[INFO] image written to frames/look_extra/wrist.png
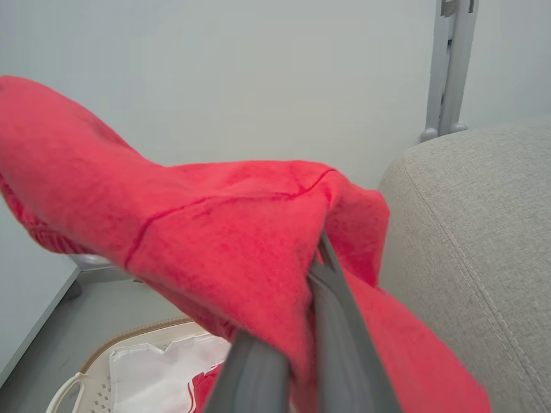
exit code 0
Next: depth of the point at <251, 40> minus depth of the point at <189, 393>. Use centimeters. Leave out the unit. 7.7
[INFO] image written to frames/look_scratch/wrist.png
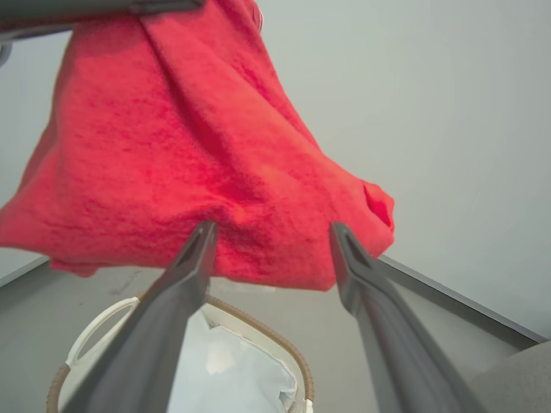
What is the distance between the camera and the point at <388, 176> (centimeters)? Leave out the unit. 58.1
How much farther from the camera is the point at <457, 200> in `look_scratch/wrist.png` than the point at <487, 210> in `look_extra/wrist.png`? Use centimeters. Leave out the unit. 28.8
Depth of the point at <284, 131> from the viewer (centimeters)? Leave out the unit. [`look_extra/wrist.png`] 64.9
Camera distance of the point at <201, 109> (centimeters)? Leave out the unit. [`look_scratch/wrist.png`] 10.8
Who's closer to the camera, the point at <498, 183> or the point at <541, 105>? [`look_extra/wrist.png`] point at <498, 183>
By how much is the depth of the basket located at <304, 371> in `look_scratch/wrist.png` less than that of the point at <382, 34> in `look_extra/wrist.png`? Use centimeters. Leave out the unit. 14.9
